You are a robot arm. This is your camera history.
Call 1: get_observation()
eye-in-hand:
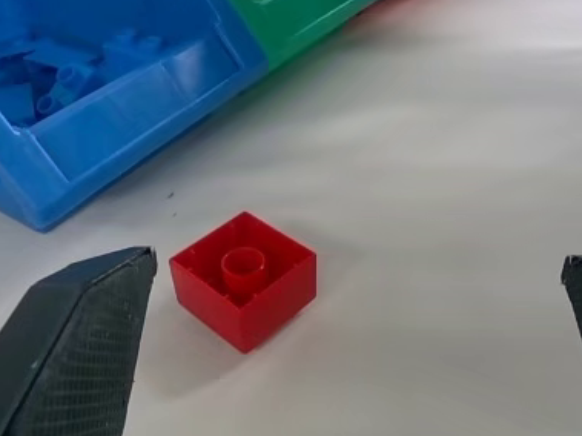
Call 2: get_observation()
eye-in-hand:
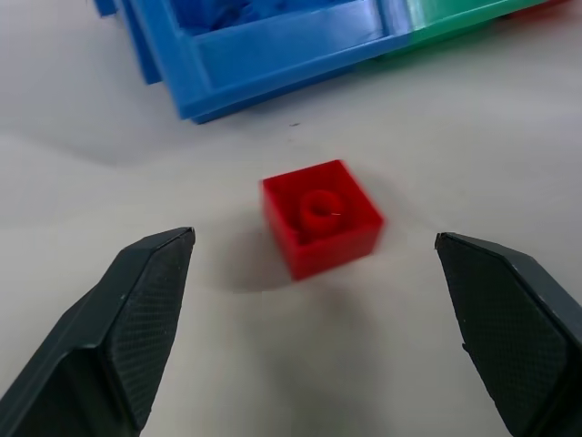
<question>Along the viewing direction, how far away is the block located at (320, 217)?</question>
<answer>approx. 125 millimeters</answer>
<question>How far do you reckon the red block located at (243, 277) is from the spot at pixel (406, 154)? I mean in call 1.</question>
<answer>approx. 112 millimeters</answer>
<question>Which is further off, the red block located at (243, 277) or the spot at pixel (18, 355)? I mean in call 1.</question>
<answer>the red block located at (243, 277)</answer>
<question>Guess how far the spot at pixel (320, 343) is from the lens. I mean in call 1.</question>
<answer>approx. 180 millimeters</answer>
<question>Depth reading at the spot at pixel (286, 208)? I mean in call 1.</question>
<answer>approx. 233 millimeters</answer>
